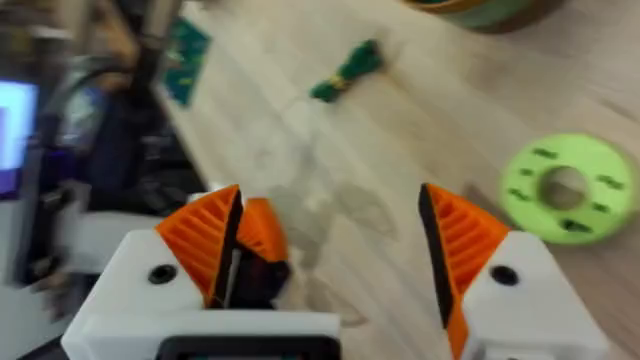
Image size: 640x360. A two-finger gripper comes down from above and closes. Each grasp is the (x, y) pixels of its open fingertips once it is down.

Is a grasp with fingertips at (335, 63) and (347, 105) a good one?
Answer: Yes

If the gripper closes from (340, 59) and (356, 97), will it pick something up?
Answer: Yes

